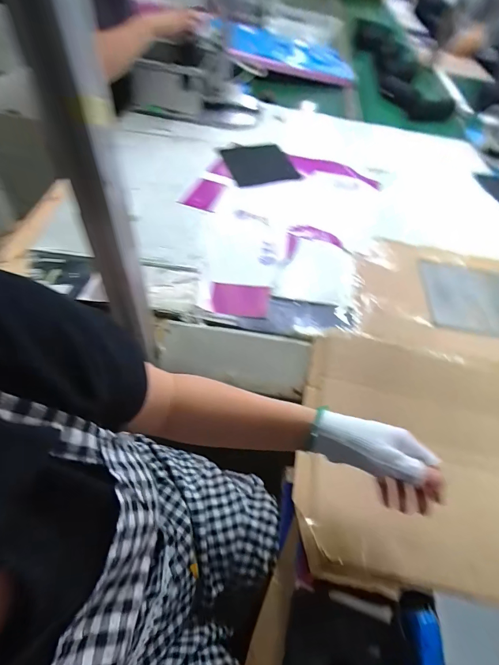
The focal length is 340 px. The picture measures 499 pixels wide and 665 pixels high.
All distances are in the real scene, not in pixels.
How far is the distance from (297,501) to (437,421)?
26.9 centimetres

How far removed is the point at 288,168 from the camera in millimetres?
1057

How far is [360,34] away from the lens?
79.98 inches

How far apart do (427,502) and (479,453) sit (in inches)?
8.50

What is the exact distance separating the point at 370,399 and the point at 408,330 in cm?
17.5

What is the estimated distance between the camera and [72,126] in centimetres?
31.6

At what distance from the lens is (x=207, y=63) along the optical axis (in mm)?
1156

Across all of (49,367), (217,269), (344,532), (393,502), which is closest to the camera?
(49,367)

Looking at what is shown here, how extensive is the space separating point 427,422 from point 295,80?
1.589 meters

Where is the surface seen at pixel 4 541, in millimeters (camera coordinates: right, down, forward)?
(-108, 92, 151)

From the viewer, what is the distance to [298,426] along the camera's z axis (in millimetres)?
362

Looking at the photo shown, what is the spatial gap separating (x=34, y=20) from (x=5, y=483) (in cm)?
28.0

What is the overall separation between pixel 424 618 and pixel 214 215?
2.739 feet

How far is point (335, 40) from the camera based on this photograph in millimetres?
2167

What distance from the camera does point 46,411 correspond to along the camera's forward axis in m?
0.184

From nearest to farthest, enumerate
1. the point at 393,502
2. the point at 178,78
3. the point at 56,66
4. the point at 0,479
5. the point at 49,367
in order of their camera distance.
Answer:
the point at 0,479
the point at 49,367
the point at 56,66
the point at 393,502
the point at 178,78

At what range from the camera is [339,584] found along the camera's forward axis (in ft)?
1.311

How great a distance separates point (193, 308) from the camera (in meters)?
0.662

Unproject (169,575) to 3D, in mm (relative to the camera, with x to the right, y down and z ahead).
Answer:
(-94, 285, 403)

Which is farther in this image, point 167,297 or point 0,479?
point 167,297

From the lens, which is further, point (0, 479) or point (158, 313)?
point (158, 313)

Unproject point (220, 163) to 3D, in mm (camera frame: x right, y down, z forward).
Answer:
(-86, -498, 1011)

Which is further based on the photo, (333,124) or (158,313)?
(333,124)
